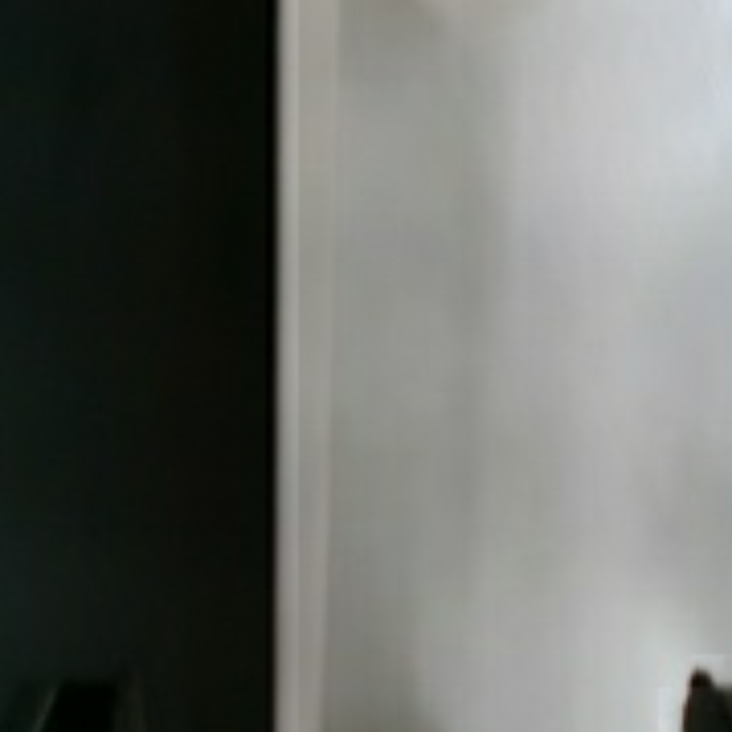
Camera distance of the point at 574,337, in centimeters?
Approx. 11.7 centimeters
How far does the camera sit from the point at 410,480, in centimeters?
Approx. 12.2 centimeters
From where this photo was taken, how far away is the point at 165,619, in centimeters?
Approx. 12.8 centimeters
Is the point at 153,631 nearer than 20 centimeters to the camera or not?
Yes
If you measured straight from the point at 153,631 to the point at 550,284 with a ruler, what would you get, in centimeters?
Approx. 8.5 centimeters
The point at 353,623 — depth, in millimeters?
Approx. 127 millimeters
